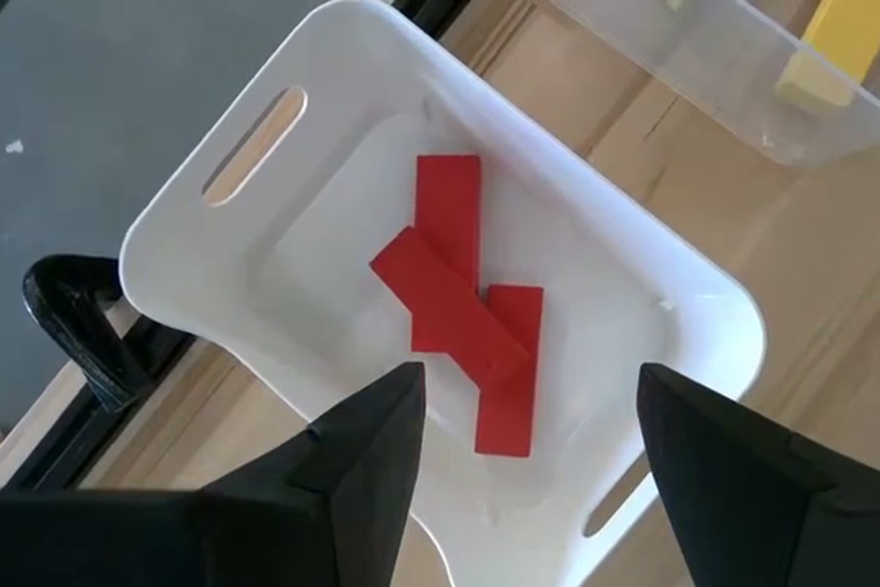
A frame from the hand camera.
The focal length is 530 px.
1. If this photo were rotated 360 degrees, which side would the yellow block at (x=853, y=23) be on, left or right?
A. left
B. right
B. right
2. From the camera, which is not to the right of the other, the red block at (x=512, y=300) or the yellow block at (x=853, y=23)?
A. the red block
B. the yellow block
A. the red block
